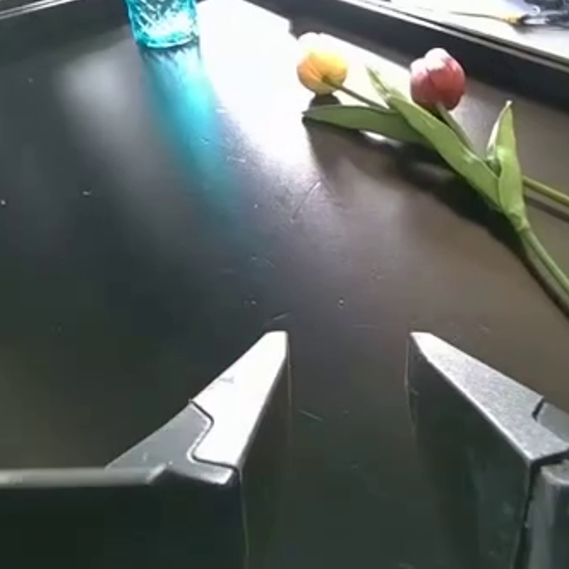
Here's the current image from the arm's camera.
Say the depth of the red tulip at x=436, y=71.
337 millimetres.
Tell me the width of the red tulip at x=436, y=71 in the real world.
33 millimetres.
